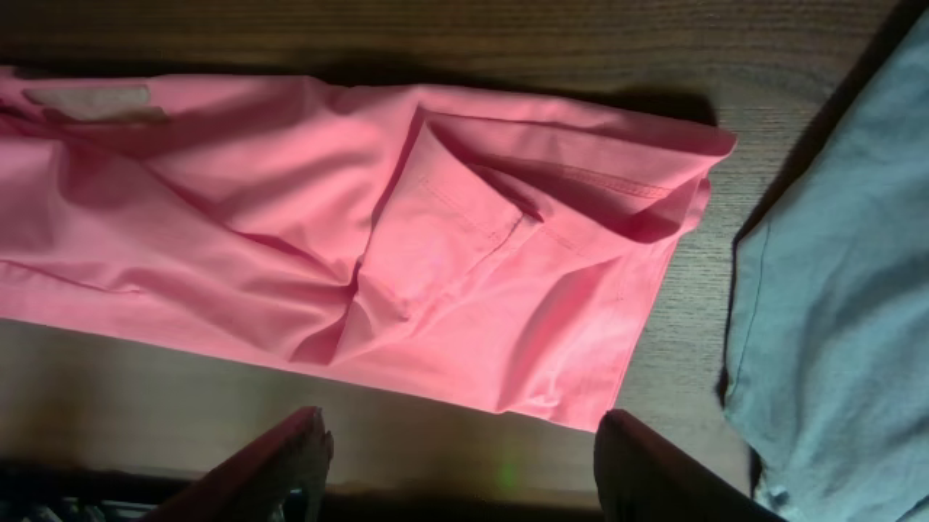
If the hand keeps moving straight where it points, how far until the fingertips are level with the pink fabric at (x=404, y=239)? 11.8 cm forward.
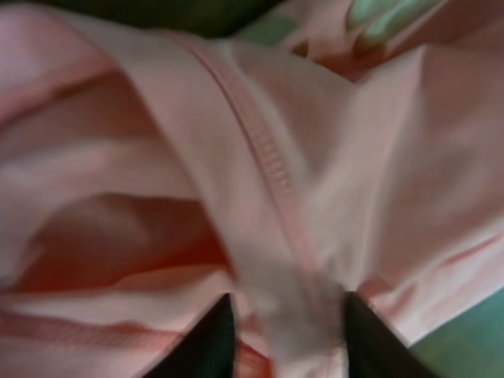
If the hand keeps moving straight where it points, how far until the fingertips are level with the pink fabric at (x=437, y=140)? 5.4 cm forward.
